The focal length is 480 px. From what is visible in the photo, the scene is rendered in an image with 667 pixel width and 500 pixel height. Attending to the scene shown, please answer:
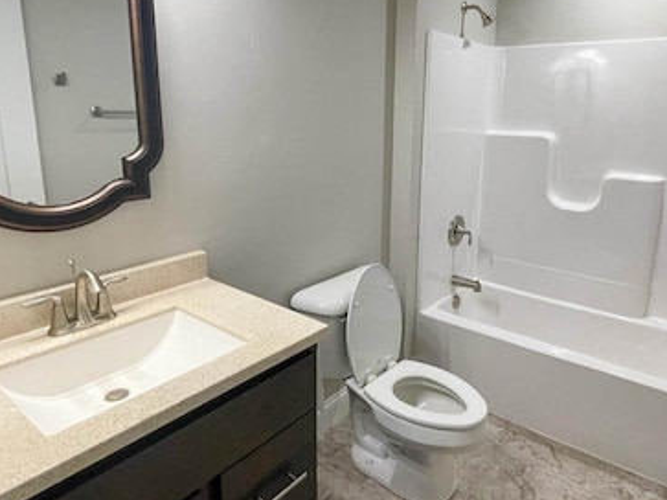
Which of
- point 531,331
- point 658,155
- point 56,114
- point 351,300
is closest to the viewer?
point 56,114

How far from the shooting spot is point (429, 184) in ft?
7.51

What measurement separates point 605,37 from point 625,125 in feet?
1.58

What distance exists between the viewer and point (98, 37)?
50.1 inches

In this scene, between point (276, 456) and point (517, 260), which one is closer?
point (276, 456)

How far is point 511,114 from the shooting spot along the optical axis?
2643 mm

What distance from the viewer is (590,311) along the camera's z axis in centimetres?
248

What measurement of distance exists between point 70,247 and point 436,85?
1617 mm

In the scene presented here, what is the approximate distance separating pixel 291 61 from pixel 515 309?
1.85 metres

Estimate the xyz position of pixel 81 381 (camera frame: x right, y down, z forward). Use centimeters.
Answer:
(-60, 31, 128)

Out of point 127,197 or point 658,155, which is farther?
point 658,155

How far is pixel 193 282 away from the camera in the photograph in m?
1.59

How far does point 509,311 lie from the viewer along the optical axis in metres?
2.71

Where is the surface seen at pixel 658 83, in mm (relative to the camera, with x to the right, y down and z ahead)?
(1579, -808, 2127)

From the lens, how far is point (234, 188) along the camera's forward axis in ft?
5.44

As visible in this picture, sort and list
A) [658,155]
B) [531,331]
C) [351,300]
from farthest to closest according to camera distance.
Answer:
[531,331], [658,155], [351,300]

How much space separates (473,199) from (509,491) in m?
1.48

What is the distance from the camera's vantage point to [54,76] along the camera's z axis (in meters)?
1.22

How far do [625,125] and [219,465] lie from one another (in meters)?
2.34

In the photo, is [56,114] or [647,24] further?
[647,24]

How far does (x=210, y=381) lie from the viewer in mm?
1038

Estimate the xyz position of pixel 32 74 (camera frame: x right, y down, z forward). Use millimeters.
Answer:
(-703, -422, 1182)

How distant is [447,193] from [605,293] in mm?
998
